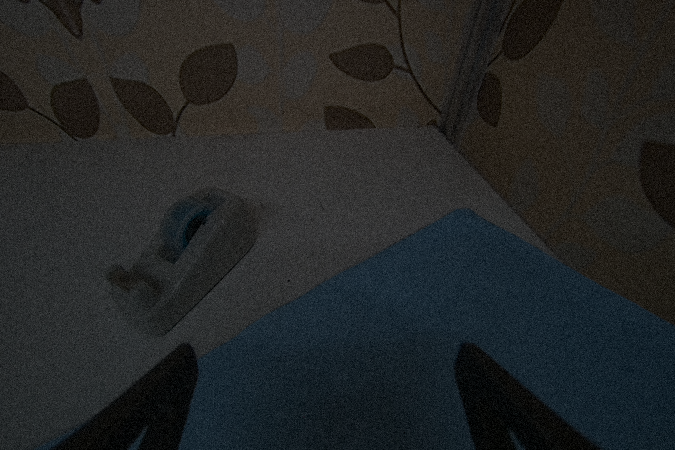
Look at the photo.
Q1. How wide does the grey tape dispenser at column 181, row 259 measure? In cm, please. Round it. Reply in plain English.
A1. Approximately 6 cm.

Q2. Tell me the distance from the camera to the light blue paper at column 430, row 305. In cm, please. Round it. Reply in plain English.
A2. I'd say 22 cm.

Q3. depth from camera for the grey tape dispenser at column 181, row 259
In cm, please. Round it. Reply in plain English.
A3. It's about 21 cm away.

